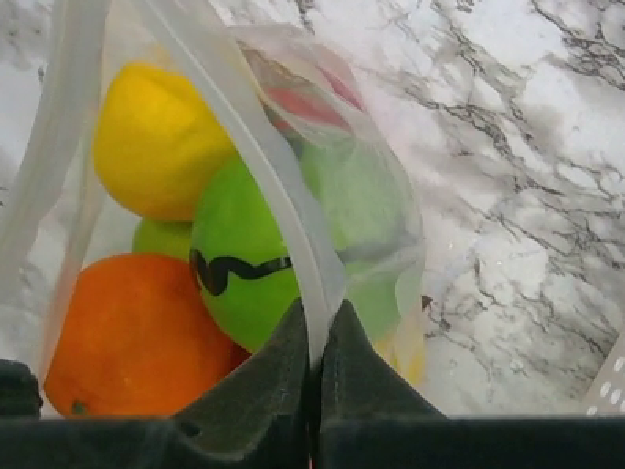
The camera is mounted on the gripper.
The camera is separated from the surface at (184, 230) by 25.7 cm.
In camera coordinates, the surface at (556, 299) has a depth of 33.4 cm.
Seen from the camera, the surface at (410, 178) lies at a depth of 34.1 cm.
Measured from the camera, the closer of the surface at (82, 299) and the surface at (491, 188) is the surface at (82, 299).
Measured point to point, the surface at (82, 299) and the surface at (13, 342) are 16.1 cm apart.
In the real scene, the surface at (491, 188) and the surface at (556, 299) are separated by 7.1 cm, point to point.
Between the surface at (417, 180) and the surface at (184, 230), the distance is 14.2 cm.
